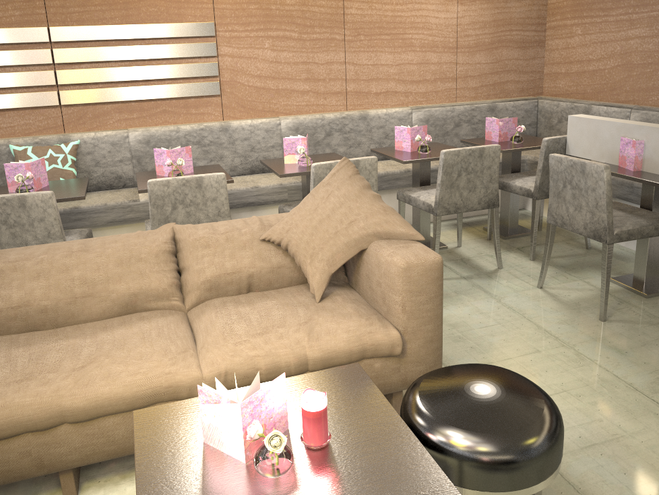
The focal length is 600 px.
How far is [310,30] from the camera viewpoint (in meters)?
4.29

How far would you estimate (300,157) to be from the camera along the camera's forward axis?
3517 millimetres

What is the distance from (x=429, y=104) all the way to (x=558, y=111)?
102cm

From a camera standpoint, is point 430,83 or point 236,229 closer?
point 236,229

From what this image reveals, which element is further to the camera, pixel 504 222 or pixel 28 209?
pixel 504 222

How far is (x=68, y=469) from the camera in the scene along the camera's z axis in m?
1.89

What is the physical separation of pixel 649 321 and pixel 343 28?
286cm

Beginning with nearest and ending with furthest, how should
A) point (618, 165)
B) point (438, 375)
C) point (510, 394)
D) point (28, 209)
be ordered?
point (510, 394)
point (438, 375)
point (28, 209)
point (618, 165)

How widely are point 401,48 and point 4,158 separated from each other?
9.60 ft

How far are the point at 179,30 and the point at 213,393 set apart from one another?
10.6 ft

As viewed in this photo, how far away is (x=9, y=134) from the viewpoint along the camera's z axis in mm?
3860

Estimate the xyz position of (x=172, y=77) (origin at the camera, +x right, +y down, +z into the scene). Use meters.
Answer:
(-1.10, -1.18, 4.06)

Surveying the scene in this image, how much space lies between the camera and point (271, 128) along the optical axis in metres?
4.24

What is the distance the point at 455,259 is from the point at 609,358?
132cm

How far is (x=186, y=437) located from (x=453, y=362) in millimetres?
1410

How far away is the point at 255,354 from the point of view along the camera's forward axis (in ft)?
6.46

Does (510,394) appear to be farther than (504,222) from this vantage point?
No

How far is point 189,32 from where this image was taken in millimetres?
4009

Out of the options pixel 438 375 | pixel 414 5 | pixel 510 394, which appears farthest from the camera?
pixel 414 5

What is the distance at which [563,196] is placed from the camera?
9.92ft

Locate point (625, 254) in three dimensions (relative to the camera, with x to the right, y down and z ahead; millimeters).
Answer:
(1856, 42, 3762)

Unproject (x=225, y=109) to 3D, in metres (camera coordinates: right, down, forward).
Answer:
(-0.76, -1.00, 4.27)

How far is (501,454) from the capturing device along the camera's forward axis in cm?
144
